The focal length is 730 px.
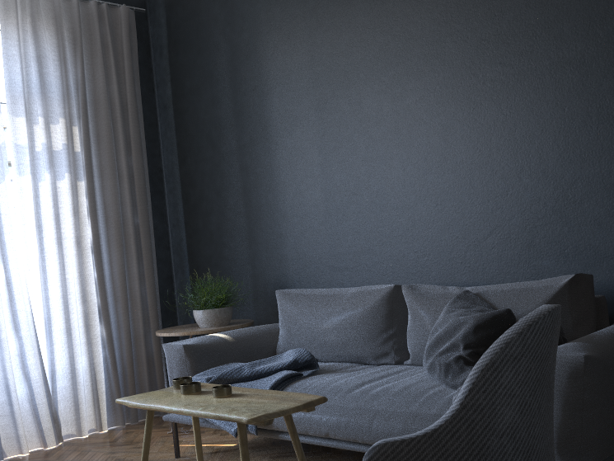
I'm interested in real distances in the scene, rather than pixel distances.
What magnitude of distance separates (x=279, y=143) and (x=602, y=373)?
261cm

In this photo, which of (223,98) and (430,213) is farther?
(223,98)

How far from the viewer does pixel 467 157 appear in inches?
138

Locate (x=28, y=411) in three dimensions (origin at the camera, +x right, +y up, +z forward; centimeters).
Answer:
(-163, -105, 425)

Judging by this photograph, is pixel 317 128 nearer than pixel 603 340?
No

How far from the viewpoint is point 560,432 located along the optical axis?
89.6 inches

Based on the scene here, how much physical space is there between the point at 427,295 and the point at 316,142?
1301 mm

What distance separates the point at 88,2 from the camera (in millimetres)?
4811

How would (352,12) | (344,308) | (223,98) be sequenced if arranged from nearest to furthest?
(344,308), (352,12), (223,98)

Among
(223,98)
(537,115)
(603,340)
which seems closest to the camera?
(603,340)

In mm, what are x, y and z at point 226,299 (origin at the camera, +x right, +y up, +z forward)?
(-470, -403, 4248)

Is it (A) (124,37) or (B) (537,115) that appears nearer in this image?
(B) (537,115)

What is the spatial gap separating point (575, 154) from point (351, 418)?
1.47m

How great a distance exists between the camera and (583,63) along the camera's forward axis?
122 inches

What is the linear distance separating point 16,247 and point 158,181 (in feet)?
4.12

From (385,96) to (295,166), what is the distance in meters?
0.76

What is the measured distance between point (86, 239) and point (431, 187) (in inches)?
87.9

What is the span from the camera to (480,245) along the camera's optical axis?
11.4ft

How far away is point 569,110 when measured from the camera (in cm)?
314

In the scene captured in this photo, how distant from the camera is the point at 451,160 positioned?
11.7 ft

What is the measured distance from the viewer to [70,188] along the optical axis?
4606 mm

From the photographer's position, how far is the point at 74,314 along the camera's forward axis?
450 cm

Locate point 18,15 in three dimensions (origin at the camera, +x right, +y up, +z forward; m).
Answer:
(-1.75, 1.30, 4.45)
